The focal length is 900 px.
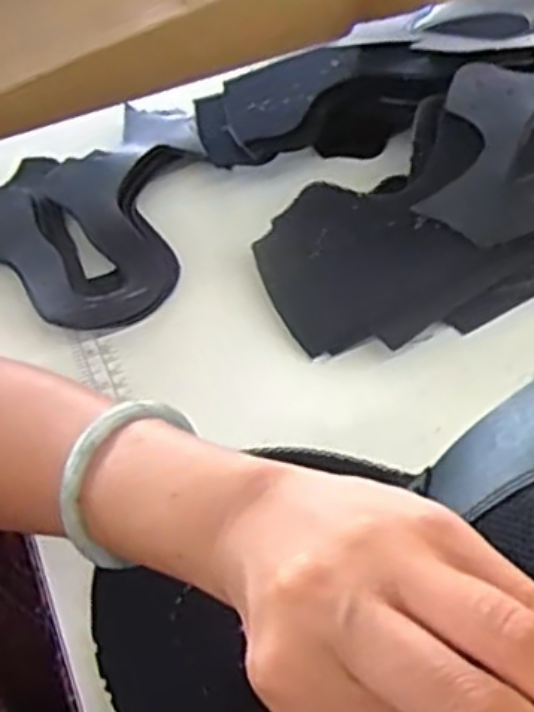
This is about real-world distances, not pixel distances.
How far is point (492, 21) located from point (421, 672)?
1.634ft

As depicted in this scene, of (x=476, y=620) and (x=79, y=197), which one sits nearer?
(x=476, y=620)

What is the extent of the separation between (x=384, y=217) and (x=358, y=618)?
349mm

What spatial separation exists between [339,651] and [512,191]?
36.4 cm

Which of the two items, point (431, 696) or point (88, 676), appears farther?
point (88, 676)

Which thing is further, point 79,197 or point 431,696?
point 79,197

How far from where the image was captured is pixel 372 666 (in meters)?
0.19

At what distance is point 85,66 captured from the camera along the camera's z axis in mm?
1073

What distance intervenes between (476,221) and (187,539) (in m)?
0.29

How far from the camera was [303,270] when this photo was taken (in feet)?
1.70

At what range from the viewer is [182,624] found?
0.40 meters

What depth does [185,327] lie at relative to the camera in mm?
533

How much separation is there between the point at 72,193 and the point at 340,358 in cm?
21.4

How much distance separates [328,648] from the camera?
0.645ft

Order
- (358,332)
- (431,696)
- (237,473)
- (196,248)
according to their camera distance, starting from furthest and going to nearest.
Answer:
1. (196,248)
2. (358,332)
3. (237,473)
4. (431,696)

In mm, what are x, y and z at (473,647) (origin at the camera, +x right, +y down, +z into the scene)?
(42, 59, 187)

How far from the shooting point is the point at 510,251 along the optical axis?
48.7cm

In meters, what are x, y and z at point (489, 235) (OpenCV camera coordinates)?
(0.122, -0.066, 0.494)

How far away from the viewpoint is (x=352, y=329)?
501mm

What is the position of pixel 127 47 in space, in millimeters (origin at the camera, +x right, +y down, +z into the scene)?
(-169, -375, 1082)

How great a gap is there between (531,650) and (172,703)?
239 millimetres

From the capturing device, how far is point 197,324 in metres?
0.53

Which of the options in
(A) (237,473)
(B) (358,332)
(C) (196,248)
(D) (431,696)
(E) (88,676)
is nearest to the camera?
(D) (431,696)
